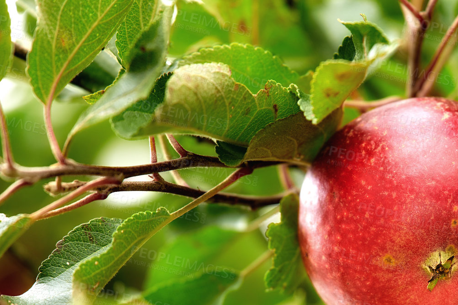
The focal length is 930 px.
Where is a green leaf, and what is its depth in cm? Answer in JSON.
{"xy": [215, 106], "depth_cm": 24.6}
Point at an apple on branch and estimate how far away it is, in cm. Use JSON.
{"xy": [423, 226], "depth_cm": 25.9}
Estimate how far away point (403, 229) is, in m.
0.260
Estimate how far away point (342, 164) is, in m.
0.269
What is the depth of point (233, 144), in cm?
26.3
